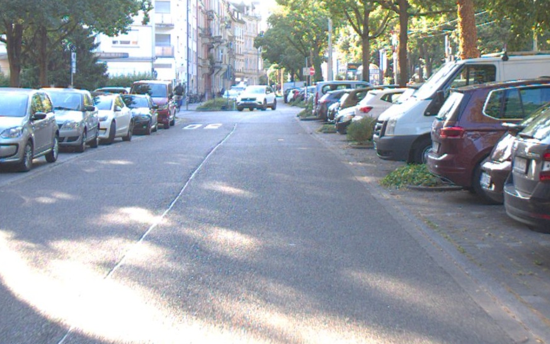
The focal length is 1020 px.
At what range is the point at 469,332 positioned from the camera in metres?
6.73

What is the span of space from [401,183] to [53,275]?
840 cm

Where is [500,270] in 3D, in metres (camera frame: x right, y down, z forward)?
(1.92, 0.79, 8.78)

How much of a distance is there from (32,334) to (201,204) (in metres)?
7.02

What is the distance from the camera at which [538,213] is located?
864 cm

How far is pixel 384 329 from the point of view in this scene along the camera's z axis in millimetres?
6748

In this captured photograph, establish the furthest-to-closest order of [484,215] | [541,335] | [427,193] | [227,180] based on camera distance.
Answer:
[227,180] → [427,193] → [484,215] → [541,335]

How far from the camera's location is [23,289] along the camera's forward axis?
8.04 m

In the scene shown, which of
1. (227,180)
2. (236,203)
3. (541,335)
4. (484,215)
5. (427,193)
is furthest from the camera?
(227,180)

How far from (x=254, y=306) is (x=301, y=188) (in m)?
8.47

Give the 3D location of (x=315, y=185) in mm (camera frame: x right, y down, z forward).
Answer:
(653, 200, 16422)

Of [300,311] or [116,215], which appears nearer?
[300,311]

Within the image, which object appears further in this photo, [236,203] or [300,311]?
[236,203]

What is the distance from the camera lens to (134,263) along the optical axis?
8959 millimetres

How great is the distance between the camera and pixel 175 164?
20.3 meters

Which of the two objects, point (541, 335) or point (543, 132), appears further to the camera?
point (543, 132)

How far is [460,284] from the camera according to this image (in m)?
8.36

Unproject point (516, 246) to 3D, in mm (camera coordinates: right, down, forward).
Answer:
(2348, 684, 10005)

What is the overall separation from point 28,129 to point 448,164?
8.71 m

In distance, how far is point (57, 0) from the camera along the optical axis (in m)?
36.1

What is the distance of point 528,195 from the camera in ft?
29.6

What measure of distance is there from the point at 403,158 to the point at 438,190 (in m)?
2.56

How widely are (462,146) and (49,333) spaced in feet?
26.4
